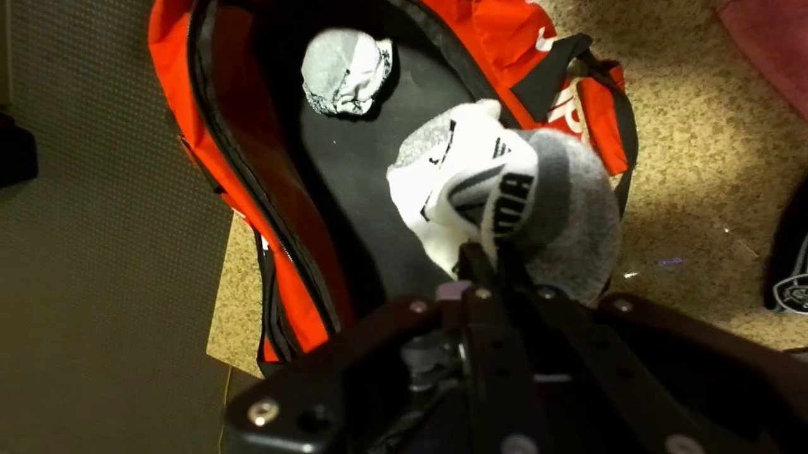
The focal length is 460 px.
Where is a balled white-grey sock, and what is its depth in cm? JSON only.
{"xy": [346, 72], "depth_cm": 44.4}
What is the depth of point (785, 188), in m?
0.45
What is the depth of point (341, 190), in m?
0.55
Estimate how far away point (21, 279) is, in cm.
204.7
